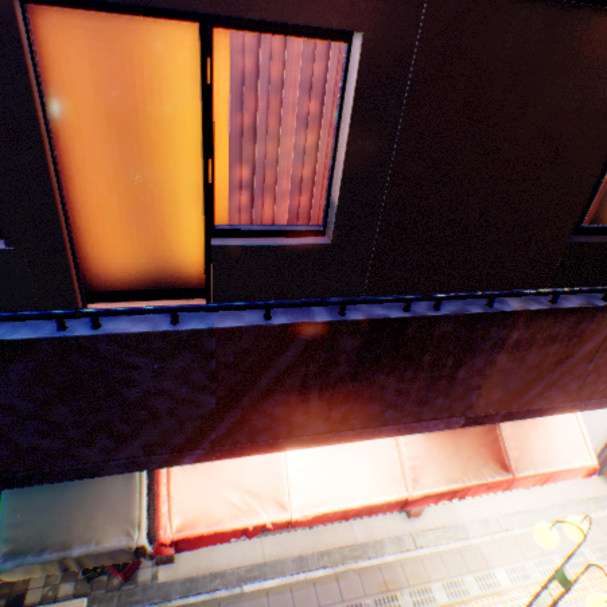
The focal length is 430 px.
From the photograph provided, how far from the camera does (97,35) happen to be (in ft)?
9.78

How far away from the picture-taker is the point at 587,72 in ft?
11.4

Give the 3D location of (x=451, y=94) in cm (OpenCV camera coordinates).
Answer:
(117, -165, 332)

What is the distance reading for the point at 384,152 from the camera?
348 cm

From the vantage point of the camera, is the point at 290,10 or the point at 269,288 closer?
the point at 290,10

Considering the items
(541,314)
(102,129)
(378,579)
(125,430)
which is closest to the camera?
(125,430)

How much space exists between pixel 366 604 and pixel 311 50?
697cm

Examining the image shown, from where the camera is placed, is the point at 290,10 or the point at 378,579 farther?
the point at 378,579

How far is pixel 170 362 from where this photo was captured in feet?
8.26

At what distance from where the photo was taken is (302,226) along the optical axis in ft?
12.8

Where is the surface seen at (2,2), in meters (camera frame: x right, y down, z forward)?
(-1.74, -1.74, 2.44)

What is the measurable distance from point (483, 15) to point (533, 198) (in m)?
1.74

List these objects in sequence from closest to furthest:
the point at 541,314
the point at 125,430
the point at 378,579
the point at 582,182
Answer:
the point at 125,430
the point at 541,314
the point at 582,182
the point at 378,579

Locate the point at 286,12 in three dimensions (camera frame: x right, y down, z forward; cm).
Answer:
(-11, -192, 277)

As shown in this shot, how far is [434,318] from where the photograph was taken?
2796mm

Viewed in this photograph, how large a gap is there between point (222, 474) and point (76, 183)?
10.1 ft

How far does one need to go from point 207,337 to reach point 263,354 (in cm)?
36

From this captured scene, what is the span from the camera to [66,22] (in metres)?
2.90

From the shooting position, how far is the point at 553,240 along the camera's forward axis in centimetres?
443

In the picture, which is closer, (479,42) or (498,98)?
(479,42)

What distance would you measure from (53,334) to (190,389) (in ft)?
2.69

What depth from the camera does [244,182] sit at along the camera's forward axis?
372 cm

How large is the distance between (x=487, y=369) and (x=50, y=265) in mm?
3467
